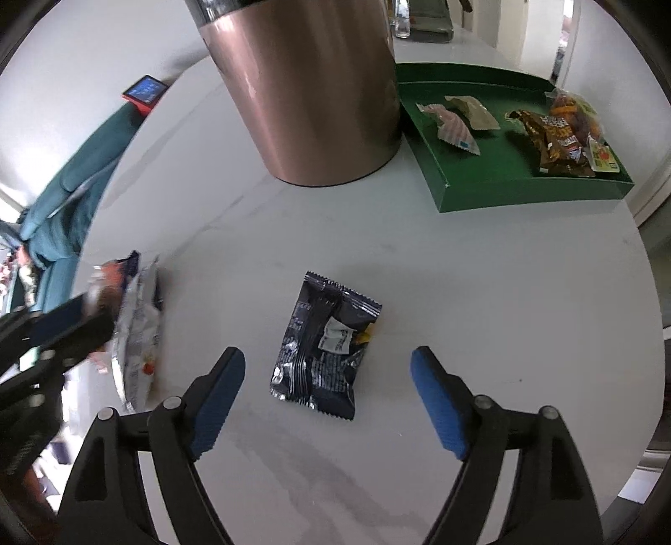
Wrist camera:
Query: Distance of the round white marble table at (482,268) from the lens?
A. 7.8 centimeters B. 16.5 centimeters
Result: B
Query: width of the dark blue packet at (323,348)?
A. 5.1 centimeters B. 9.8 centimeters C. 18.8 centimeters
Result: A
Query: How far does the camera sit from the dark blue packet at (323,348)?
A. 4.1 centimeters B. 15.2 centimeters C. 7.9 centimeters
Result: B
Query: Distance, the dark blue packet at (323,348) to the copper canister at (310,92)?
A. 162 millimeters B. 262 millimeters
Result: A
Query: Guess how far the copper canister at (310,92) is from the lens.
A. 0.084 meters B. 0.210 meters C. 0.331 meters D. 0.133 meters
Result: D
